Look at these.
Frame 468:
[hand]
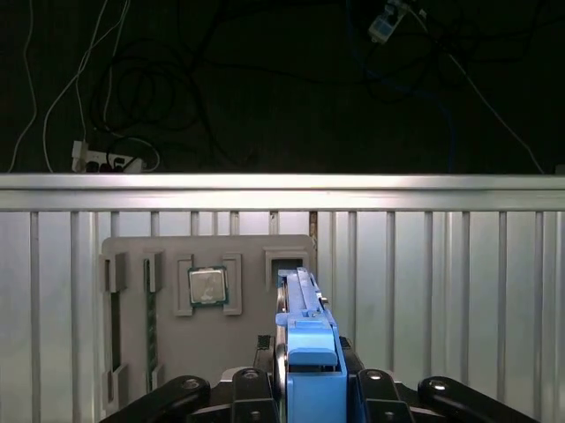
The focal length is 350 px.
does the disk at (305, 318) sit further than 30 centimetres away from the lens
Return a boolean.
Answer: False
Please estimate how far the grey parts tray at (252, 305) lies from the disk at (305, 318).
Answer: 21.1 centimetres.
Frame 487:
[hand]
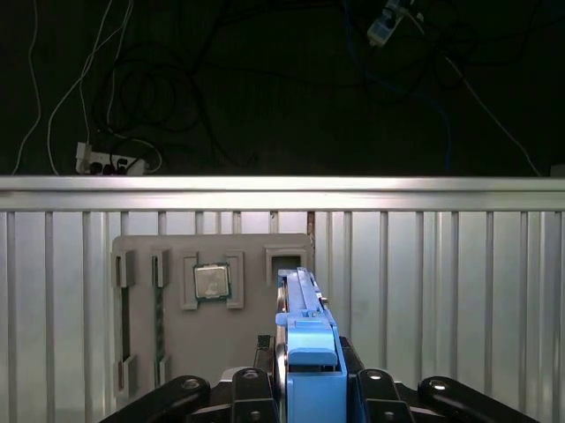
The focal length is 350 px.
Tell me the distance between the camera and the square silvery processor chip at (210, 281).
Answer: 35.5 centimetres.
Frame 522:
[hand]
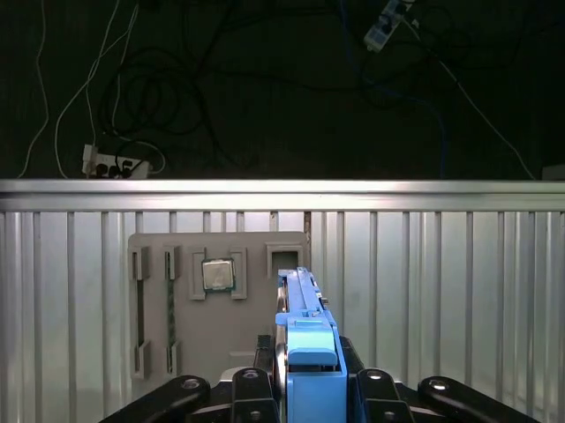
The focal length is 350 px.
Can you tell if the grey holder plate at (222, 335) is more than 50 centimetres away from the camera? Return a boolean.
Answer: False
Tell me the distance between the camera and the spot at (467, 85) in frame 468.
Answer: 121.7 centimetres.
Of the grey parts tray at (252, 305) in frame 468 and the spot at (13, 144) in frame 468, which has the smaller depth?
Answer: The grey parts tray at (252, 305) in frame 468.
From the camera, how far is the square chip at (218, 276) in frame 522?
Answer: 39.5 centimetres.
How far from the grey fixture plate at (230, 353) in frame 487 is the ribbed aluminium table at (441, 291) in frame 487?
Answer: 24.0 centimetres.
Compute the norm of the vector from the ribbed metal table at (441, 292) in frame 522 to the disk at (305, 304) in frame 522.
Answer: 32.2 centimetres.
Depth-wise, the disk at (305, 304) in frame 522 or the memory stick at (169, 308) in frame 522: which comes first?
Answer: The disk.
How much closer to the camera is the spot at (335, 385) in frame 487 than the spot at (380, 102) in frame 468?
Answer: 108.9 centimetres.
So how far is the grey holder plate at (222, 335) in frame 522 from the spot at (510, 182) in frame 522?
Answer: 39.6 centimetres.
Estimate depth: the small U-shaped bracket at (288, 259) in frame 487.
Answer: 35.6 centimetres.
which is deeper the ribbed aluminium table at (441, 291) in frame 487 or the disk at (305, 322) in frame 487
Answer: The ribbed aluminium table.
